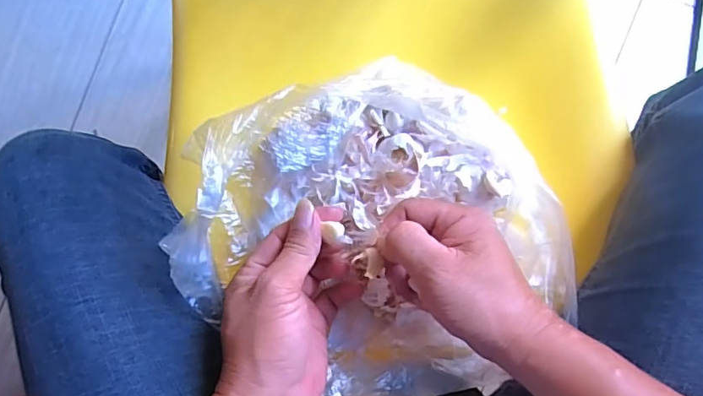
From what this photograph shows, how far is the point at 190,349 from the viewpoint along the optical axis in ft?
1.10

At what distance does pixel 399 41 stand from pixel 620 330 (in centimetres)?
27.6

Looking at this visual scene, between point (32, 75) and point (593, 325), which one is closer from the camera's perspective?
point (593, 325)

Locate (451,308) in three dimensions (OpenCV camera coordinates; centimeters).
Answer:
(5.6, 6.2, 28.9)

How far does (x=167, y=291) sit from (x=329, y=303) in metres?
0.11

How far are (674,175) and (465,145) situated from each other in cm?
14.4

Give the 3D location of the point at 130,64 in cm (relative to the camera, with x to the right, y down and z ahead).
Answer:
(-39.0, -23.5, 90.5)

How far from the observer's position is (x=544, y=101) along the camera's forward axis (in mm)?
424

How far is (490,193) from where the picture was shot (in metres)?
0.40

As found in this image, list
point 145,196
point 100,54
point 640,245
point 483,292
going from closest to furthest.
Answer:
point 483,292 → point 640,245 → point 145,196 → point 100,54

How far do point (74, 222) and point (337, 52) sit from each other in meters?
0.24

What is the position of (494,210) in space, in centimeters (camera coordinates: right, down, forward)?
(11.1, 1.0, 40.3)

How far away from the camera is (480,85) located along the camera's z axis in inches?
17.20

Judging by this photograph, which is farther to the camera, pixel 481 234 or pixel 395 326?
pixel 395 326

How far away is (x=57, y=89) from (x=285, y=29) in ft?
2.13

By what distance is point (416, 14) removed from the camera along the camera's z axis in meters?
0.43

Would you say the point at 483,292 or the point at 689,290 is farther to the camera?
the point at 689,290

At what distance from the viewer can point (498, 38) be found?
42.9 cm

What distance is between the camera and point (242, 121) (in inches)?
12.19

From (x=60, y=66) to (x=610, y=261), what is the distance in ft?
3.01

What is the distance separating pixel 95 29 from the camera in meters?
0.90

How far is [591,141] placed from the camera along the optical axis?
0.41m

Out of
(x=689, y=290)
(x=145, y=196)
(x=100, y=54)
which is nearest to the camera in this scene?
(x=689, y=290)
